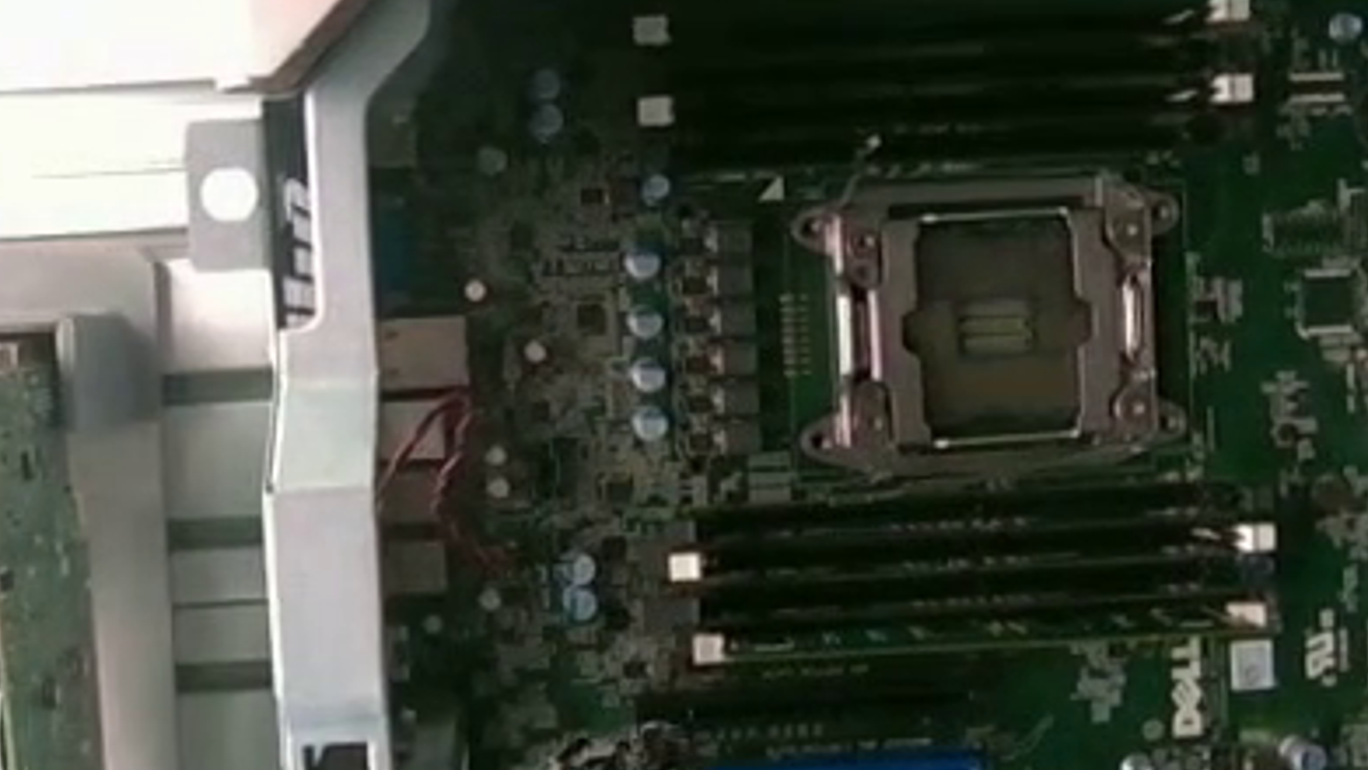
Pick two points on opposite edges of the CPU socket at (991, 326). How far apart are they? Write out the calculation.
Physical size: about 8.4 cm
Endpoints: (837, 331), (1152, 321)
Size in the image = sqrt((1152 - 837)^2 + (331 - 321)^2) = 315 px
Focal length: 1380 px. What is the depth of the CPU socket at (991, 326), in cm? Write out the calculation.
Distance = focal length * physical size / size in the image = 1380 * 8.4 / 315 = 36.8 cm
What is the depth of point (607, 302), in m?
0.358
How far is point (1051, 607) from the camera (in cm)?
36.1
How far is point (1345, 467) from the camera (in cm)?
36.7
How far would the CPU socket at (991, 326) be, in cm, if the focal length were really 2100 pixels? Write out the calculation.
Distance = focal length * physical size / size in the image = 2100 * 8.4 / 315 = 56.0 cm
